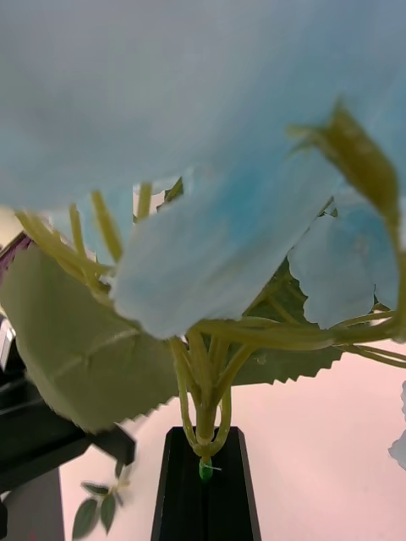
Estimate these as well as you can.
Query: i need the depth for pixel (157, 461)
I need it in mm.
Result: About 547 mm.
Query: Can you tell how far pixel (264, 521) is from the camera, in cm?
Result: About 37 cm.
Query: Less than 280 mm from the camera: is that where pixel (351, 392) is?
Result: No.
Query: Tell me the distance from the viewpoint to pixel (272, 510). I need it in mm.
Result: About 376 mm.
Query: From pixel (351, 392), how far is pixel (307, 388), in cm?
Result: About 6 cm.
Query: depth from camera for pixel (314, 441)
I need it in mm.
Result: About 396 mm.
